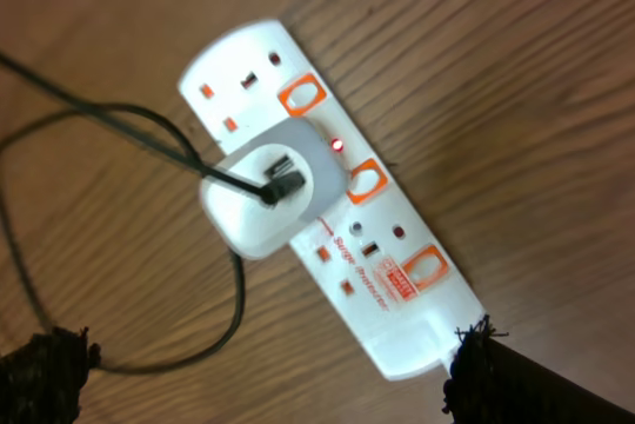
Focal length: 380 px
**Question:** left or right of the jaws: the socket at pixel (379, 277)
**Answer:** Right!

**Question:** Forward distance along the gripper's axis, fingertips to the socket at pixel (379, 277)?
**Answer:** 9.7cm in the pointing direction.

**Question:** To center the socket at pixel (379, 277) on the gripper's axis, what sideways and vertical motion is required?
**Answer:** Shift 5.5cm to the right and 4.4cm down.

